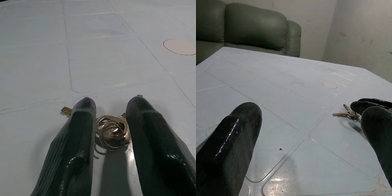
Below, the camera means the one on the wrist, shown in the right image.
<question>For this image, determine the depth of the keys at x=346, y=113.</question>
<answer>353 millimeters</answer>
<question>Relative to the camera, is the spot at x=295, y=75 nearer than the spot at x=265, y=140? (Y/N)</question>
<answer>N</answer>
<question>distance between the spot at x=295, y=75 and the keys at x=346, y=113?</question>
<answer>267 millimeters</answer>
<question>Tell me the distance from the camera to the spot at x=371, y=109.</question>
<answer>95 millimeters</answer>
<question>By what amount is the spot at x=315, y=92 deeper than the spot at x=316, y=112?</question>
<answer>109 millimeters</answer>
<question>Distance of the spot at x=386, y=83 from camera < 1000 millimeters? (Y/N)</question>
<answer>Y</answer>
<question>How much distance separates the camera from the spot at x=299, y=151?</question>
<answer>228 millimeters</answer>
<question>distance the spot at x=386, y=83 and the spot at x=265, y=140</question>
<answer>671 millimeters</answer>
